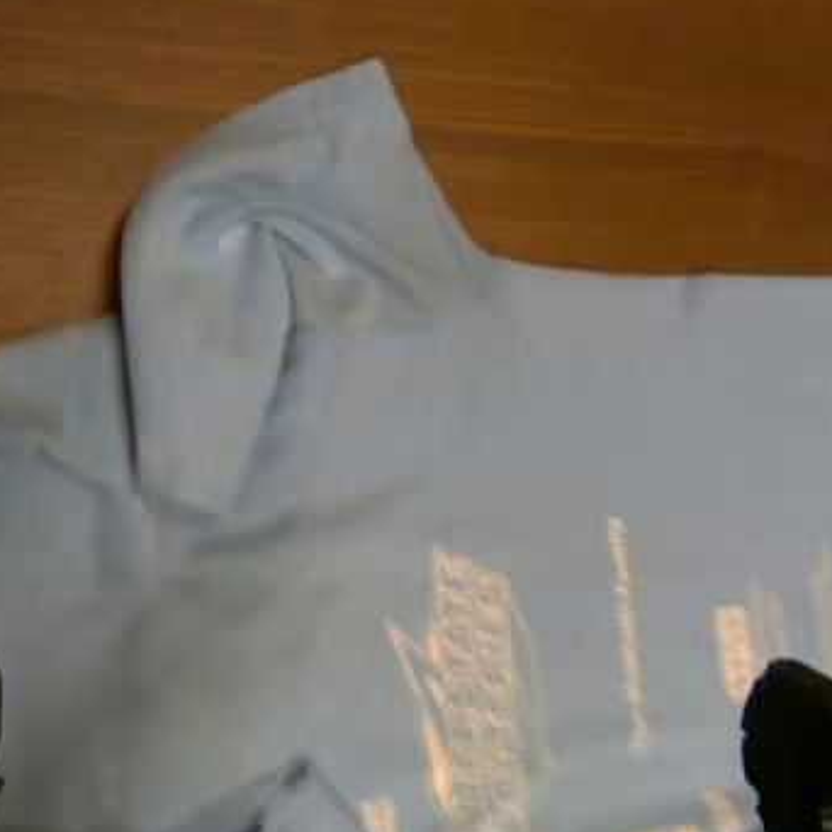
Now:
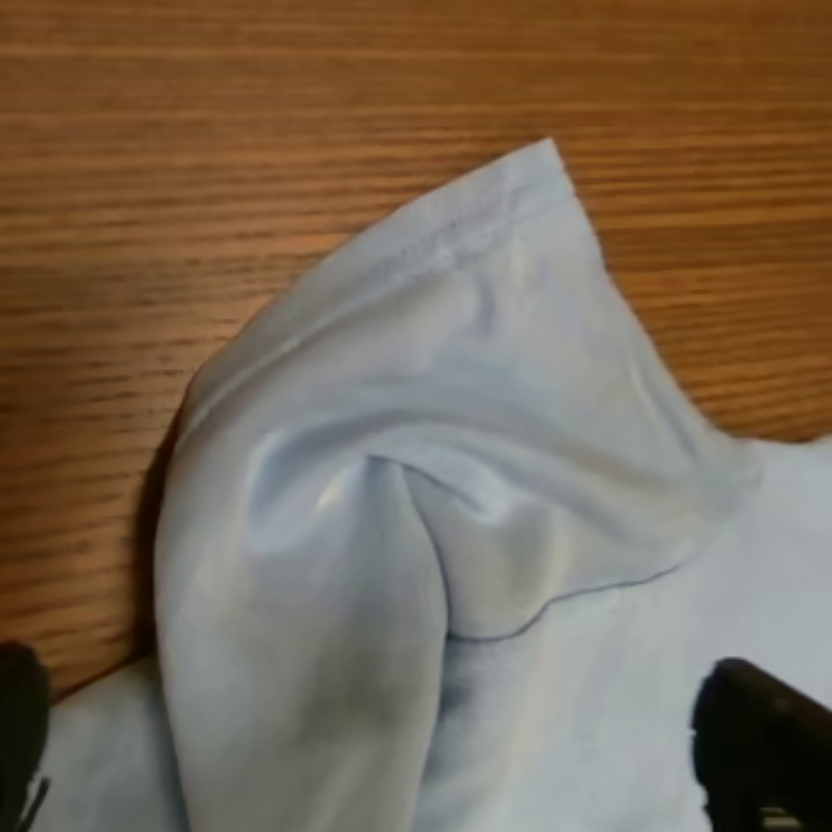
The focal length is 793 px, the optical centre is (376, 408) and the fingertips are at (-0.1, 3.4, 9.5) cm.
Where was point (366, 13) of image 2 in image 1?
out of view
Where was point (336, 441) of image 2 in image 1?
[233, 209]
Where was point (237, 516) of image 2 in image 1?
[170, 237]
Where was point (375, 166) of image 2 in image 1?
[272, 65]
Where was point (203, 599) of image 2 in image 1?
[147, 279]
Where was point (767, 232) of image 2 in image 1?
[528, 141]
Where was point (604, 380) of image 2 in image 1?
[407, 209]
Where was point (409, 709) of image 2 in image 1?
[261, 355]
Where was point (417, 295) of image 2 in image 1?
[289, 138]
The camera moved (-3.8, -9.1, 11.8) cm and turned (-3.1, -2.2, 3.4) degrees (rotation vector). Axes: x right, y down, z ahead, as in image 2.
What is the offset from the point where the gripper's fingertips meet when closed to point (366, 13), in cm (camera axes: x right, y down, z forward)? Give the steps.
In image 1: out of view, so can't triangulate
Depth ≈ 18.4 cm
Right of the camera = (x - centre x) · depth / focal length = (366 - 376) · 18.4 / 793 = -0.2 cm
Down from the camera = (y - centre y) · depth / focal length = (13 - 408) · 18.4 / 793 = -9.2 cm
Offset = (right, down, depth) - fingertips = (-0.2, -9.2, 18.4) - (-0.1, 3.4, 9.5) = (-0.1, -12.6, 8.9) cm
Between the fingers? no
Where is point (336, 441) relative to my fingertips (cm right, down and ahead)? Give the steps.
In image 1: (233, 209)
Lens distortion: small
Without the rotation = (233, 209) rotated by (3.1, 2.2, -3.4) degrees = (249, 172)
Shift in y = 172 - 441 = -269 px
Pixels from centre = 172 - 408 = -236 px
Depth = (focal length · move down - pixels from centre · move ahead) / shift = (793 · (-9.1) - (-236) · 11.8) / (-269) = (-7216.3 - (-2784.8)) / (-269) = -4431.5 / (-269) = 16.5 cm
Right of the camera = (x - centre x) · depth / focal length = (336 - 376) · 16.5 / 793 = -0.8 cm
Down from the camera = (y - centre y) · depth / focal length = (441 - 408) · 16.5 / 793 = 0.7 cm
Offset = (right, down, depth) - fingertips = (-0.8, 0.7, 16.5) - (-0.1, 3.4, 9.5) = (-0.7, -2.7, 7.0) cm
Between the fingers? no
